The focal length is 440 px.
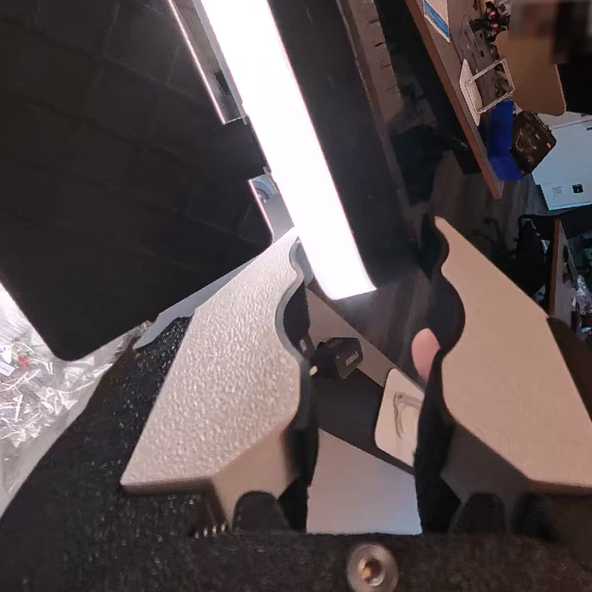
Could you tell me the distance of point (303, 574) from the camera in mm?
52

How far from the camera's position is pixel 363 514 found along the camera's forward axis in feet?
2.824

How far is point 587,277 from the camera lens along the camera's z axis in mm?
3384

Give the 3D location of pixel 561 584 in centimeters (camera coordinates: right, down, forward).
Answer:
(3.0, 3.2, 4.6)

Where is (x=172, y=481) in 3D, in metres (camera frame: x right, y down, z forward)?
(-0.016, 0.026, 0.069)

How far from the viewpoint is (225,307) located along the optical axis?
0.100m

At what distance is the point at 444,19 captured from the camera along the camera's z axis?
139.7cm

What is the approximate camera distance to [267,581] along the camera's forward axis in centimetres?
5.2

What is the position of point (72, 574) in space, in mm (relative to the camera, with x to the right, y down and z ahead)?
(-25, 33, 61)

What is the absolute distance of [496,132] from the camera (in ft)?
5.563

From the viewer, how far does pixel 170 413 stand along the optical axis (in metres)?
0.079

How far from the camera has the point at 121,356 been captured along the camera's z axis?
543 millimetres
